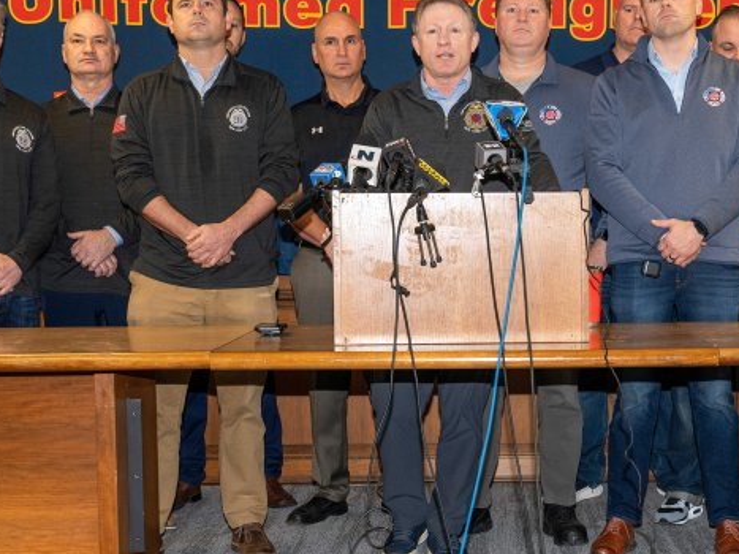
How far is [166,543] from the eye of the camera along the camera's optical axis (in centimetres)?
354

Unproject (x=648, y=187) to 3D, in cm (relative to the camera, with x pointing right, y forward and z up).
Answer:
(89, 318, 29)

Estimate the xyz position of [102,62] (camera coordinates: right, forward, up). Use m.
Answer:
(-0.98, 3.91, 0.80)

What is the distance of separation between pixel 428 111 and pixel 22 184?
1494 mm

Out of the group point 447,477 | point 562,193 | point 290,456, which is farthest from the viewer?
point 290,456

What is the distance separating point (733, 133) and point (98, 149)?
2.28 metres

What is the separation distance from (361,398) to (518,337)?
2115mm

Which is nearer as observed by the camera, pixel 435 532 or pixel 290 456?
pixel 435 532

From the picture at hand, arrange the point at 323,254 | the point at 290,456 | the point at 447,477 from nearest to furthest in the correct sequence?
1. the point at 447,477
2. the point at 323,254
3. the point at 290,456

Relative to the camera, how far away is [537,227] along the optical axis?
91.4 inches

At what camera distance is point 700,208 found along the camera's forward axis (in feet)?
10.1

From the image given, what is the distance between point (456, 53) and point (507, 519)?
1.68 metres

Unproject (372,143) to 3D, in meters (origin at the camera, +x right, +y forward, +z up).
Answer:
(0.01, 3.08, 0.40)

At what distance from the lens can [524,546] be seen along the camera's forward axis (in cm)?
331

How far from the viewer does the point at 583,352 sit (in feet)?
7.29

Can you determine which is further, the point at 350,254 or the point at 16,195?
the point at 16,195

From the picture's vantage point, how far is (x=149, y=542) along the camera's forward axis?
2.86 meters

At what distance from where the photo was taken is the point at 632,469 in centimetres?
316

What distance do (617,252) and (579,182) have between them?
1.33ft

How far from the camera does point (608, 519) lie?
10.6 feet

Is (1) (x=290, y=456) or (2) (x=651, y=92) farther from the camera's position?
(1) (x=290, y=456)

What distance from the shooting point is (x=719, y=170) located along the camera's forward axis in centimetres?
313

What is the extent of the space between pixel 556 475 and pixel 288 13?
232 cm
